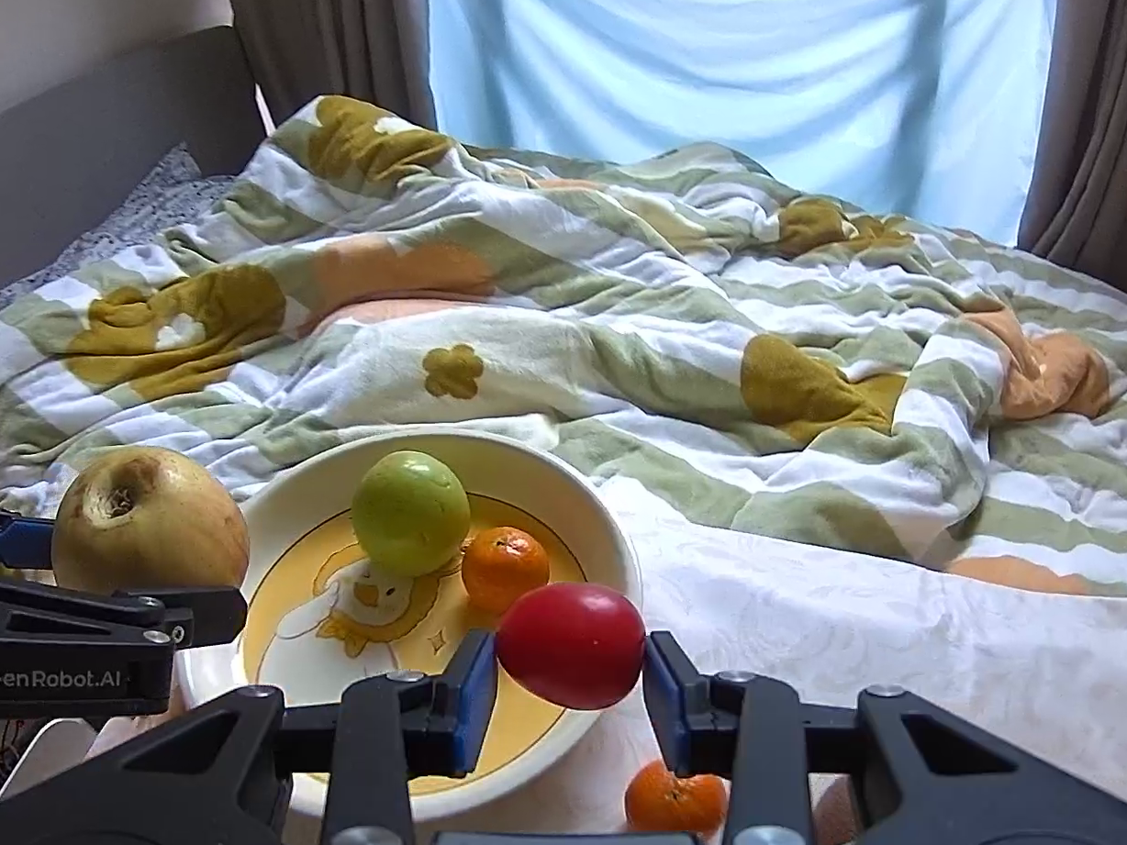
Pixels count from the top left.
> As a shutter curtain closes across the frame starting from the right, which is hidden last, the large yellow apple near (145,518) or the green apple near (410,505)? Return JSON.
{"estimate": "the large yellow apple"}
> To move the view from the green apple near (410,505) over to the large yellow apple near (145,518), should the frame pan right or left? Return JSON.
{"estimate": "left"}
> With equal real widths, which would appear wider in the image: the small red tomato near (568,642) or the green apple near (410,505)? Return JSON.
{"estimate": "the small red tomato"}
